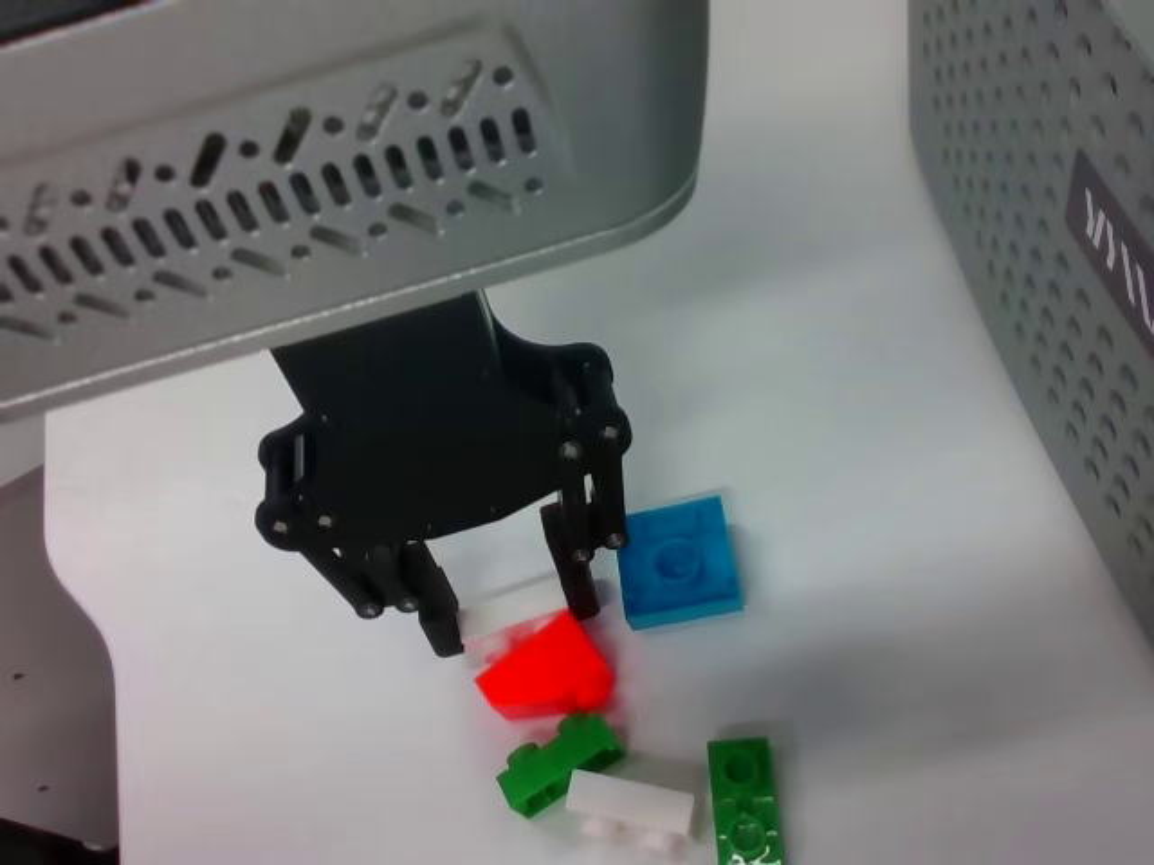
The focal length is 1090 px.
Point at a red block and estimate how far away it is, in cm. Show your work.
Pixel: (554, 674)
Edge pixels: (503, 716), (595, 650)
Size in the image = sqrt((595 - 503)**2 + (716 - 650)**2) = 113 px
Physical size ~ 3.1 cm
Distance from the camera = focal length * physical size / size in the image = 1090 * 3.1 / 113 = 29.9 cm
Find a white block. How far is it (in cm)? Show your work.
Pixel: (642, 815)
Edge pixels: (566, 800), (689, 827)
Size in the image = sqrt((689 - 566)**2 + (827 - 800)**2) = 126 px
Physical size ~ 3.1 cm
Distance from the camera = focal length * physical size / size in the image = 1090 * 3.1 / 126 = 26.8 cm
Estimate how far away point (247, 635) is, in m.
0.330
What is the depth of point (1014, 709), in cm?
26.8
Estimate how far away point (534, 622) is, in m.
0.296
